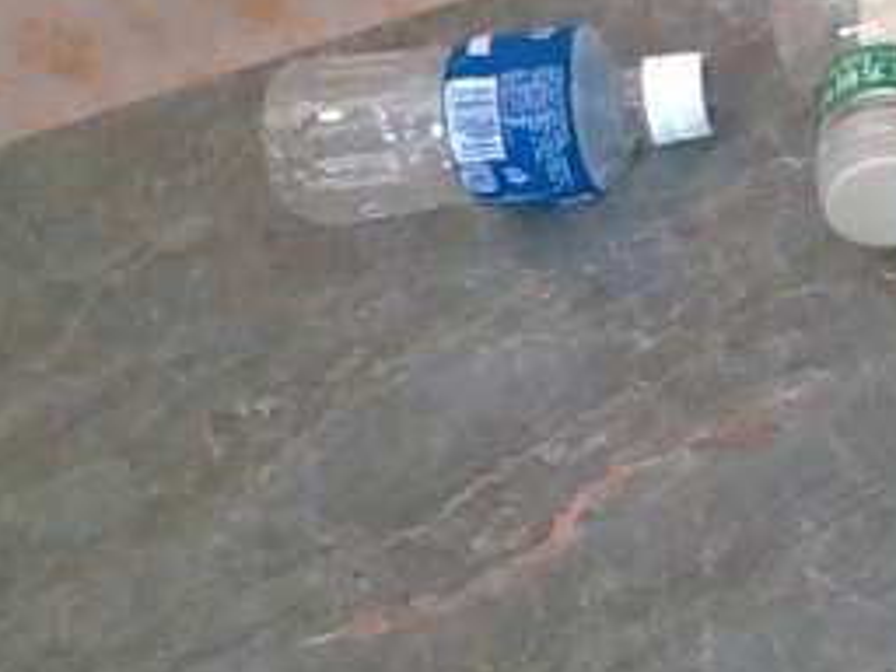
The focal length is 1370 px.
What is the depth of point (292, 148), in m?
0.493
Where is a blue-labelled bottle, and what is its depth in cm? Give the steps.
Position in the image: (540, 117)
Opposite edges: (268, 149), (706, 98)
Apparent span = √((706 − 268)² + (149 − 98)²) = 441 px
Actual span ≈ 15.9 cm
Depth = focal length × actual span ÷ apparent span = 1370 × 15.9 ÷ 441 = 49.4 cm
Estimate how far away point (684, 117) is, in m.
0.478
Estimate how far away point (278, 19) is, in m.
0.684
